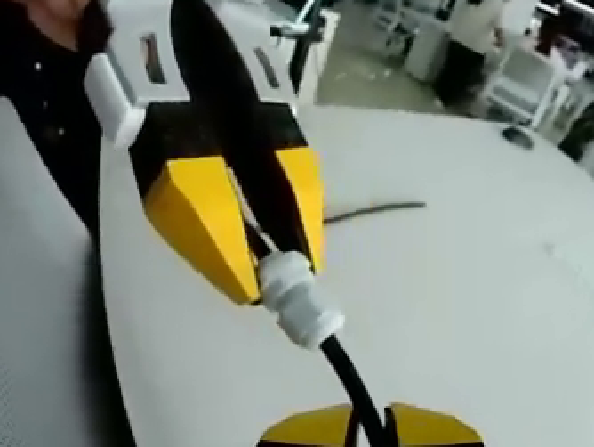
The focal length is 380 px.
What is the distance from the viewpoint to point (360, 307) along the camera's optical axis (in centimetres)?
34.1

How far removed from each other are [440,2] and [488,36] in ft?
6.549

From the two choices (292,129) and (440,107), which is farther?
(440,107)

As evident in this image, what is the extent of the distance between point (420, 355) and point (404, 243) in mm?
156

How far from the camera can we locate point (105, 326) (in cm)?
28.0

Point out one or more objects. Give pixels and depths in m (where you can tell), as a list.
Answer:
- gland (301,298): 0.114 m
- cable (345,371)

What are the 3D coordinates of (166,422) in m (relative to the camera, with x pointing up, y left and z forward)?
(-0.136, 0.096, 0.224)

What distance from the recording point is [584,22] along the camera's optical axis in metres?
2.378

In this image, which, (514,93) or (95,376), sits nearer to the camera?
(95,376)

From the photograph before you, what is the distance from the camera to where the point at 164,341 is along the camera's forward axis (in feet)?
0.901

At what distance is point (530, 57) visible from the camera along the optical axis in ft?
7.166

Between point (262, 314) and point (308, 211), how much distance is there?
7.93 inches

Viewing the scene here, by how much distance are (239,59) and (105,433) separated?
0.249 meters

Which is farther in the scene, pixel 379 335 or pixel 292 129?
pixel 379 335

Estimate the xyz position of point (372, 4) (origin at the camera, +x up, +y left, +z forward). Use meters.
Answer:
(3.166, -0.978, 4.694)

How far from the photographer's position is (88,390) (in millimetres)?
228

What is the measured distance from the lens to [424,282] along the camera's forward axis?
1.259 feet

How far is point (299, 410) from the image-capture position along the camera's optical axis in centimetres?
25.2
